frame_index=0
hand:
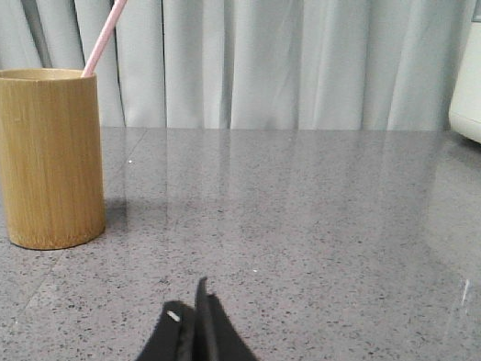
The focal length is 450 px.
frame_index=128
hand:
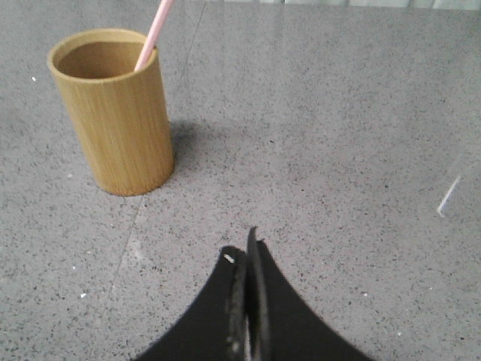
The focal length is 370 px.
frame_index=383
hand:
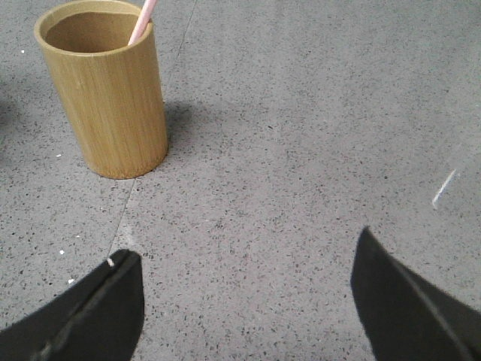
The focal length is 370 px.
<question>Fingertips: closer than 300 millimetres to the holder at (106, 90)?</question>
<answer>yep</answer>
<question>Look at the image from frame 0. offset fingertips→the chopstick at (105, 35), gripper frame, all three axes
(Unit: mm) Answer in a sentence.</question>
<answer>I can touch the chopstick at (105, 35) with my fingertips by moving 65 millimetres to the left, 74 millimetres up and 275 millimetres forward.</answer>
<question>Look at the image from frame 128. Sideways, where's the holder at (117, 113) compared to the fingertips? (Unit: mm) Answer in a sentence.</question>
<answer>The TCP must translate sideways to align with the holder at (117, 113), by 98 millimetres to the left.</answer>
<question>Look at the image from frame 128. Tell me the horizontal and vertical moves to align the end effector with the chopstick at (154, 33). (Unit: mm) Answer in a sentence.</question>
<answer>Before approaching the chopstick at (154, 33), the arm must first move 70 millimetres to the left and 69 millimetres up.</answer>
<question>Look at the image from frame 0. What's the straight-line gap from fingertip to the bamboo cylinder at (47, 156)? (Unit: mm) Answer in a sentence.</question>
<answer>The bamboo cylinder at (47, 156) sits 249 millimetres from the gripper's fingertips.</answer>
